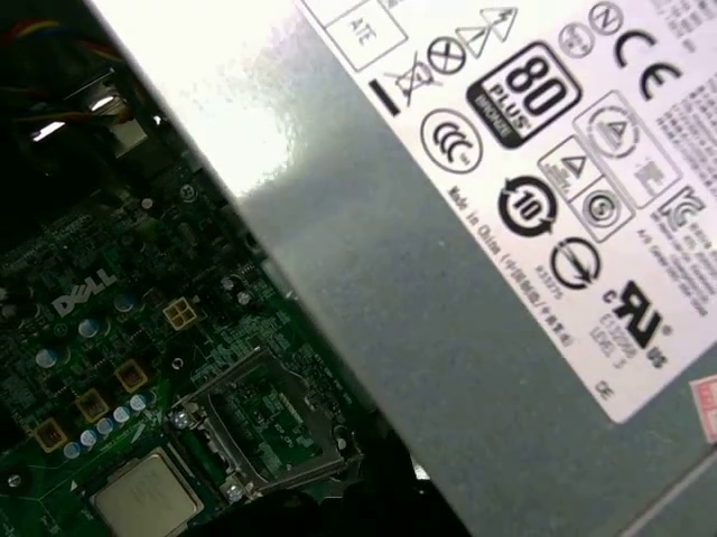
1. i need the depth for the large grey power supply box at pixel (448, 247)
4.8cm
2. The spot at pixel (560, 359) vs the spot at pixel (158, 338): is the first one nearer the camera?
yep
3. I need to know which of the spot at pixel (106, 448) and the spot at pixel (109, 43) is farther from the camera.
the spot at pixel (106, 448)
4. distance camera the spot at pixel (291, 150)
4.8cm
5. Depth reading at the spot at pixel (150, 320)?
18.1cm
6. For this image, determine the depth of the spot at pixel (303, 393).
18.4cm
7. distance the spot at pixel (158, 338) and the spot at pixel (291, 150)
15.8cm
